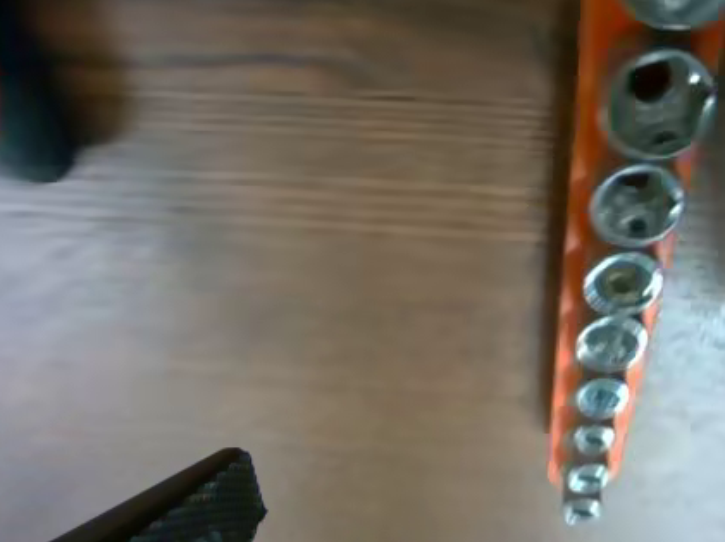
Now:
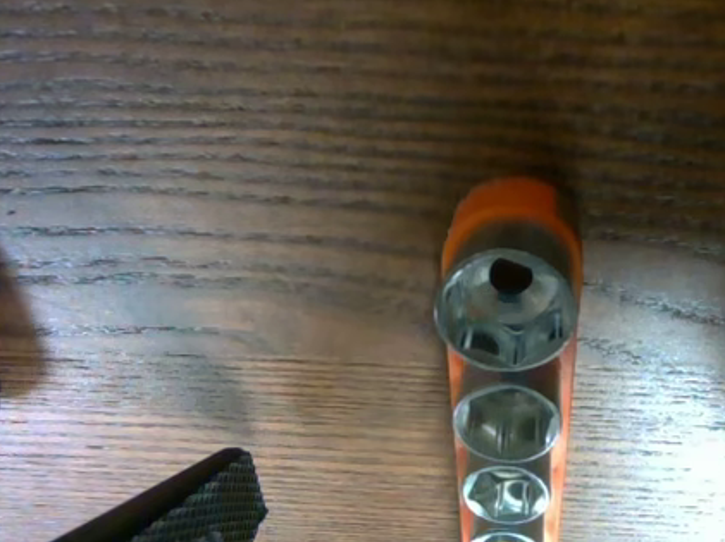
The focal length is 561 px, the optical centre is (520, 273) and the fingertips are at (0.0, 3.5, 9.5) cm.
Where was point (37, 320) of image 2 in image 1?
[123, 48]
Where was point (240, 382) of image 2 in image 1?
[336, 126]
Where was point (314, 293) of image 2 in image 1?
[426, 8]
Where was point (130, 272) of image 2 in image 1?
out of view
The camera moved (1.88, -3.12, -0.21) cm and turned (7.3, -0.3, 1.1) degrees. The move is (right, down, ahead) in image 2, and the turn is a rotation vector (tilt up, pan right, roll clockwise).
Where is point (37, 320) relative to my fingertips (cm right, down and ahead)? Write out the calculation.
In image 1: (123, 48)
Lens distortion: small
Corrected for the turn = (123, 48) rotated by (-7.3, 0.3, -1.1) degrees = (140, 135)
Shift in y = 135 − 320 = -185 px
Pixels from centre = 135 − 273 = -138 px
Depth = (focal length × move down − pixels from centre × move ahead) ÷ shift = (561 × (-3.12) − (-138) × (-0.21)) ÷ (-185) = (-1750.32 − 28.98) ÷ (-185) = -1779.3 ÷ (-185) = 9.6 cm
Right of the camera = (x − centre x) × depth ÷ focal length = (37 − 520) × 9.6 ÷ 561 = -8.3 cm
Down from the camera = (y − centre y) × depth ÷ focal length = (320 − 273) × 9.6 ÷ 561 = 0.8 cm
From the fingertips = (right, down, depth) − fingertips = (-8.3, 0.8, 9.6) − (0.0, 3.5, 9.5) = (-8.3, -2.7, 0.1) cm
Between the fingers? no
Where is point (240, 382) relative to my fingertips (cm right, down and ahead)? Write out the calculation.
In image 1: (336, 126)
Lens distortion: small
Corrected for the turn = (336, 126) rotated by (-7.3, 0.3, -1.1) degrees = (342, 204)
Shift in y = 204 − 382 = -178 px
Pixels from centre = 204 − 273 = -69 px
Depth = (focal length × move down − pixels from centre × move ahead) ÷ shift = (561 × (-3.12) − (-69) × (-0.21)) ÷ (-178) = (-1750.32 − 14.49) ÷ (-178) = -1764.81 ÷ (-178) = 9.9 cm
Right of the camera = (x − centre x) × depth ÷ focal length = (240 − 520) × 9.9 ÷ 561 = -4.9 cm
Down from the camera = (y − centre y) × depth ÷ focal length = (382 − 273) × 9.9 ÷ 561 = 1.9 cm
From the fingertips = (right, down, depth) − fingertips = (-4.9, 1.9, 9.9) − (0.0, 3.5, 9.5) = (-4.9, -1.6, 0.4) cm
Between the fingers? maybe
